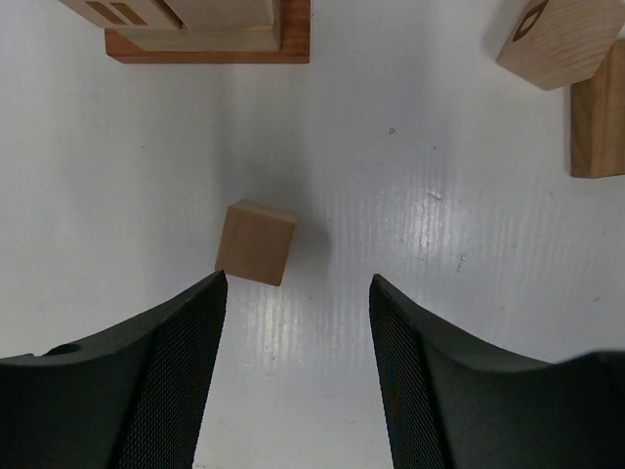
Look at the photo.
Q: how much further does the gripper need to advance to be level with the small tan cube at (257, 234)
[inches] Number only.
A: 0.9
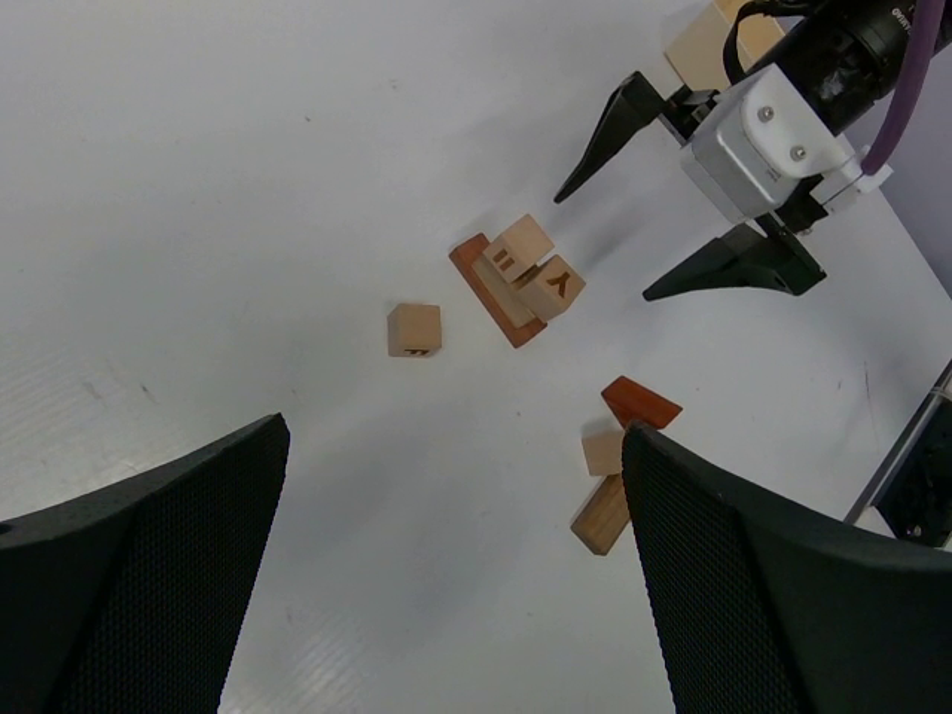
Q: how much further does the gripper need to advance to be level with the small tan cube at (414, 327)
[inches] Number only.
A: 7.3
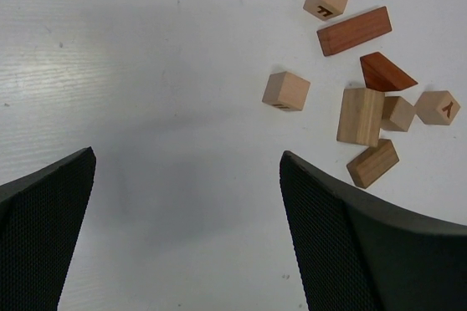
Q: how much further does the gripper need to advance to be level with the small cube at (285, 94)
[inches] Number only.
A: 5.2
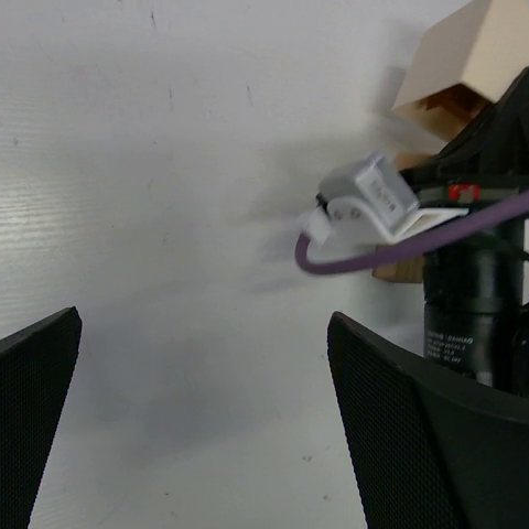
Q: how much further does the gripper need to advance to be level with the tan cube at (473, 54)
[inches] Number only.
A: 7.7
